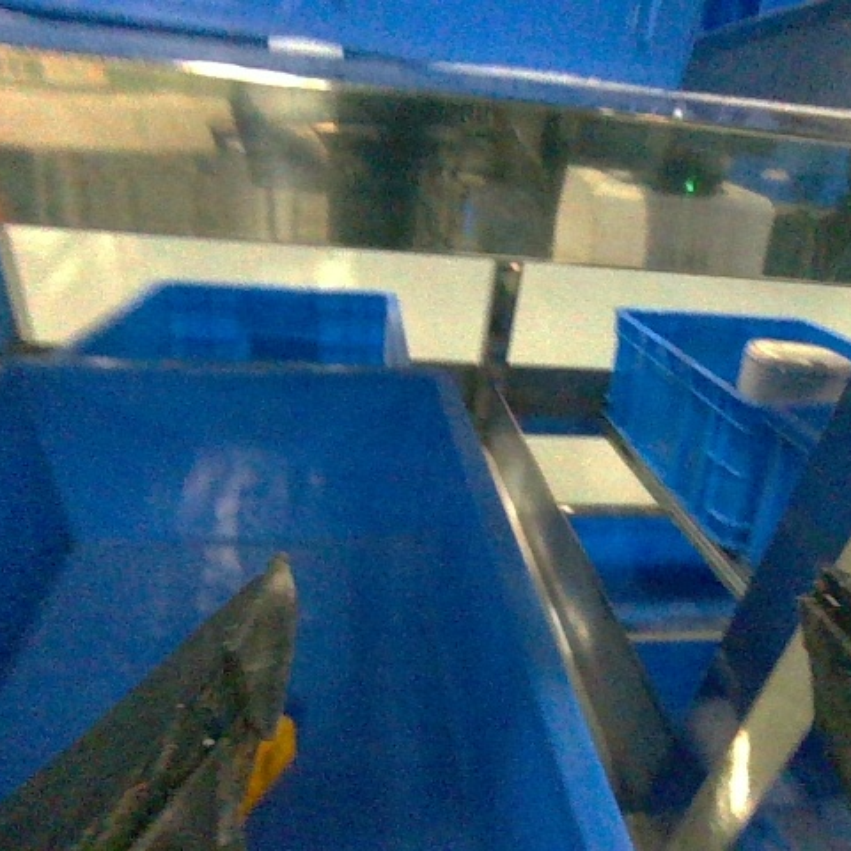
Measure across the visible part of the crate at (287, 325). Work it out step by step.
Real span ~ 33.3 cm
Opposite edges: (109, 319), (402, 329)
Span in pixels = sqrt((402 - 109)**2 + (329 - 319)**2) = 293 px
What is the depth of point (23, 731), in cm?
47.2
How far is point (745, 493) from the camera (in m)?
0.73
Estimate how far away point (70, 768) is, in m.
0.07
